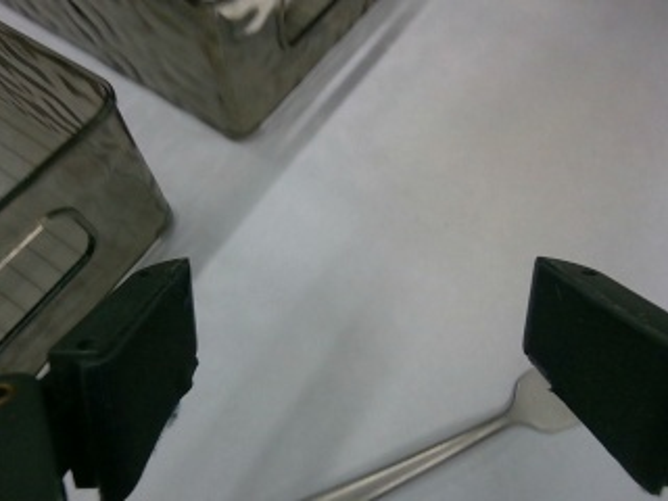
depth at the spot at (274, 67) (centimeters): 20
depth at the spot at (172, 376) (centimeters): 9
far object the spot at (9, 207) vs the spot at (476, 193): spot at (476, 193)
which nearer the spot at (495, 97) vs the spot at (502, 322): spot at (502, 322)
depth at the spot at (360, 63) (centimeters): 25
